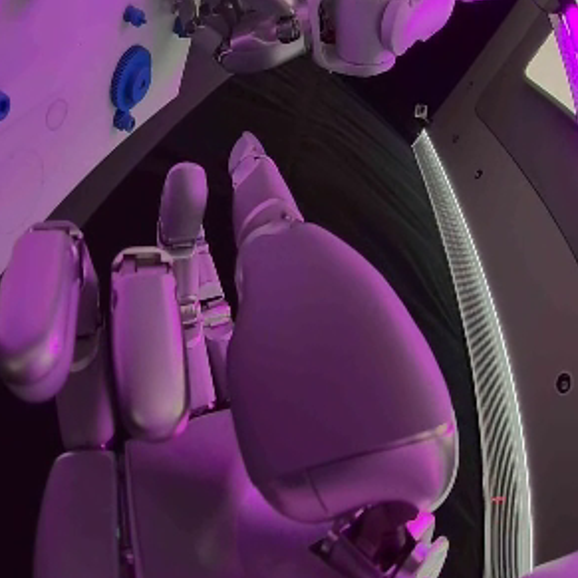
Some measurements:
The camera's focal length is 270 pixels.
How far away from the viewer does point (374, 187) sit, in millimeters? around 1640 millimeters
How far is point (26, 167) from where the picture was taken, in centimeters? around 13.7 centimeters
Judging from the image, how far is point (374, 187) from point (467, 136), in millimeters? around 1377 millimeters
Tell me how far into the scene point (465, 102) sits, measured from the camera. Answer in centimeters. around 221.4 centimeters
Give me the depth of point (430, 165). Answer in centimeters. around 244.1 centimeters
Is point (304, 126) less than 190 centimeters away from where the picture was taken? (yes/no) yes
